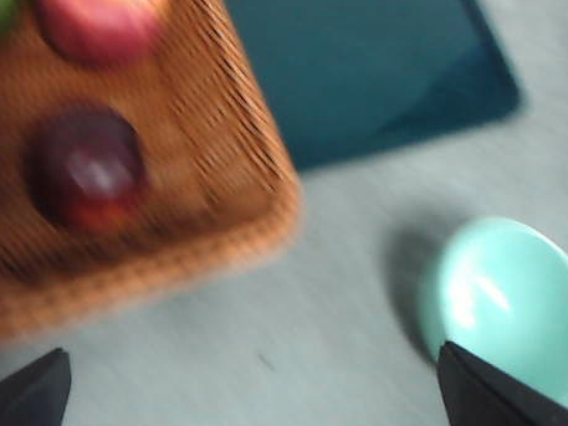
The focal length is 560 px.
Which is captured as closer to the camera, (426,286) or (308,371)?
(308,371)

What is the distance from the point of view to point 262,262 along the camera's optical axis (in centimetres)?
36.3

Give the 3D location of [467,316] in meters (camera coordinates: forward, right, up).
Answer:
(0.414, 0.132, -0.075)

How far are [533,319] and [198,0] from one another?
12.50 inches

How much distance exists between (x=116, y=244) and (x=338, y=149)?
174 millimetres

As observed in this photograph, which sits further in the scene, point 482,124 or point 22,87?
point 482,124

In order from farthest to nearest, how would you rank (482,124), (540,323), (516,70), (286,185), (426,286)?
(516,70) → (482,124) → (540,323) → (426,286) → (286,185)

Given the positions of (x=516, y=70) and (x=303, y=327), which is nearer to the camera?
(x=303, y=327)

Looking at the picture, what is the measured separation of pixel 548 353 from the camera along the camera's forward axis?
0.40m

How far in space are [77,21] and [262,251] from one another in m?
0.15

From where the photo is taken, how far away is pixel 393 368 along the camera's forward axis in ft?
1.23

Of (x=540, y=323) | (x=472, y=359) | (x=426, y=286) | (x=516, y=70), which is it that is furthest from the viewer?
(x=516, y=70)

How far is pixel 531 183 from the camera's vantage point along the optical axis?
1.576 ft

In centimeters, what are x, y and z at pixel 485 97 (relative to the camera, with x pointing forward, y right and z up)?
(48.6, 16.8, 9.7)

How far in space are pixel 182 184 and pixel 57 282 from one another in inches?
4.23

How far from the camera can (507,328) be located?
0.42 metres

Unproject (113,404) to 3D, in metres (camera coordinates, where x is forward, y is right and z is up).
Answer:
(0.301, -0.092, -0.104)

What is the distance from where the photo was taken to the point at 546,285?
0.41 meters

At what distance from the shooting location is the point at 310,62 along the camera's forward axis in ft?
1.39

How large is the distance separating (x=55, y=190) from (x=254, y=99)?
120 mm

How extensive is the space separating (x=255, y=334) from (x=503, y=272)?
20.0cm

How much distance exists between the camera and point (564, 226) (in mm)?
481

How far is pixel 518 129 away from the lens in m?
0.49
